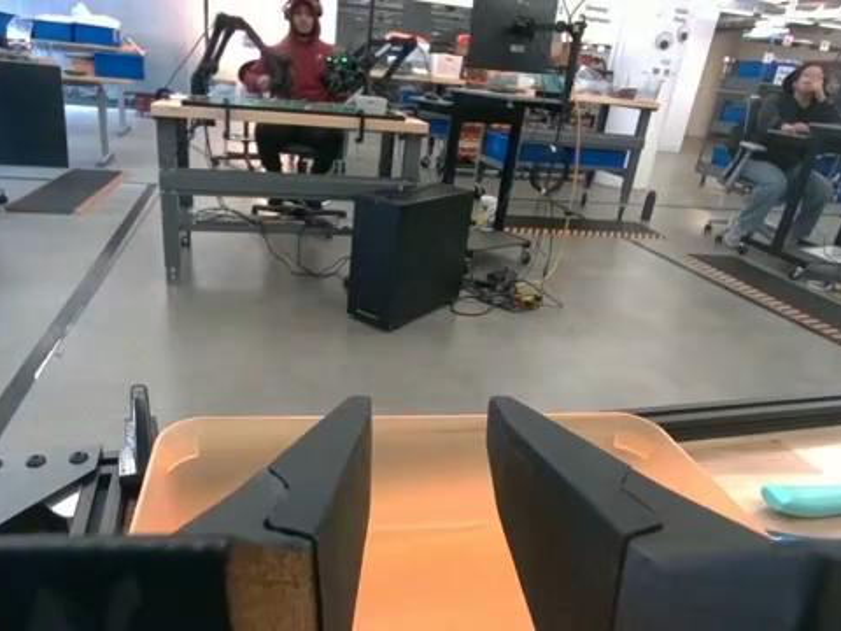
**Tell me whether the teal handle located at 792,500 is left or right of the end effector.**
For the teal handle located at 792,500, it's right.

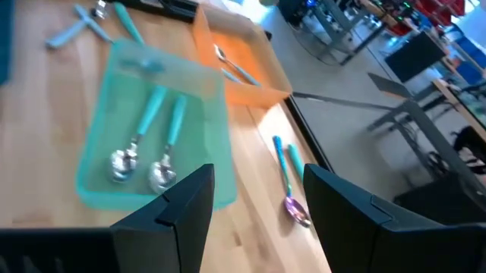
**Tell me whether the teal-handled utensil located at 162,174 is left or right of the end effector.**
For the teal-handled utensil located at 162,174, it's left.

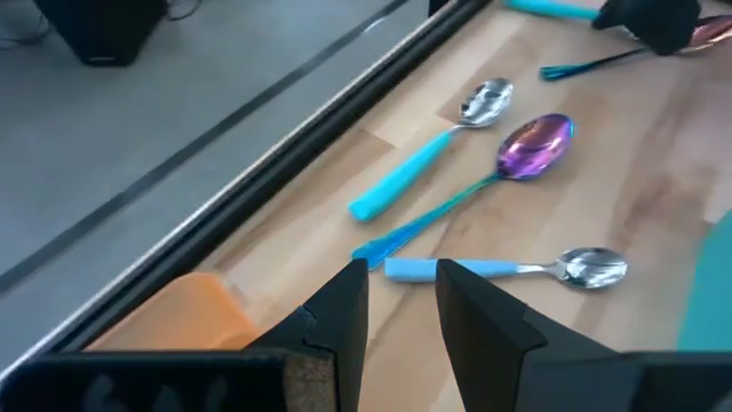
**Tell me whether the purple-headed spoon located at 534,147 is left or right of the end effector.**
For the purple-headed spoon located at 534,147, it's right.

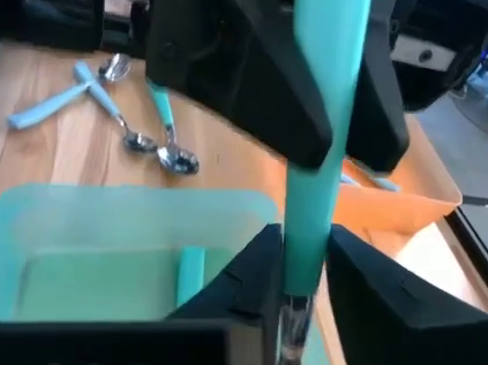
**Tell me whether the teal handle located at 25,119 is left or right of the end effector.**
For the teal handle located at 25,119, it's left.

